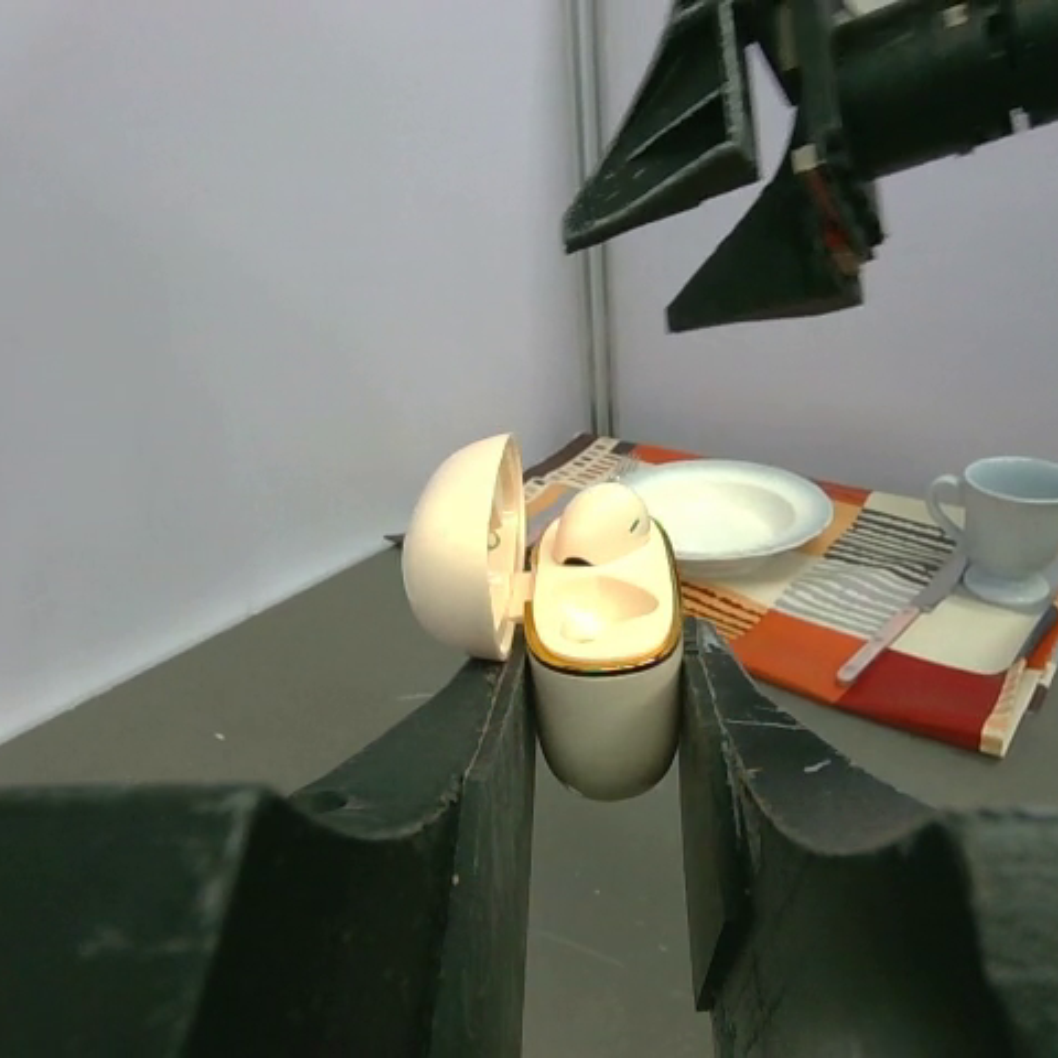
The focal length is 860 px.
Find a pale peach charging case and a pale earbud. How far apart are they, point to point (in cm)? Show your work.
Pale peach charging case: at (600, 622), depth ≈ 12.0 cm
Pale earbud: at (605, 523), depth ≈ 13.7 cm
Offset across the image ≈ 1.4 cm
Depth offset = 13.7 − 12.0 = 1.7 cm
Distance = √(offset across the image² + depth offset²) = √(1.4² + 1.7²) = 2.2 cm
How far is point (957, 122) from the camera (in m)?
0.291
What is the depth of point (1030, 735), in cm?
54.5
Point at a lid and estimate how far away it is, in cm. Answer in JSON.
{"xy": [463, 549], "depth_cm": 11.2}
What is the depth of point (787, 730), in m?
0.095
